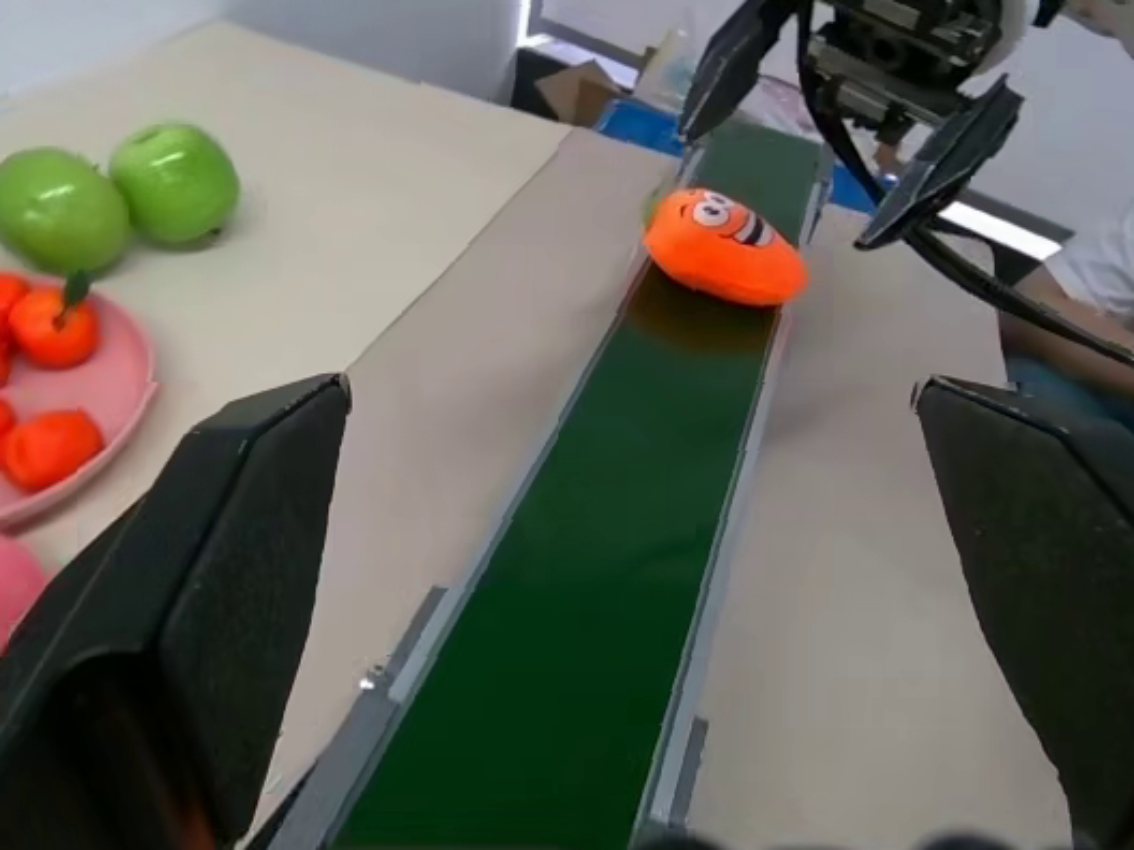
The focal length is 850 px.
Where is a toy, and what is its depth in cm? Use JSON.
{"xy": [729, 247], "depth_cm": 42.1}
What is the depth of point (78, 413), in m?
0.372
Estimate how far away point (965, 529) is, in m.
0.092
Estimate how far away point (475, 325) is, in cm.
52.1
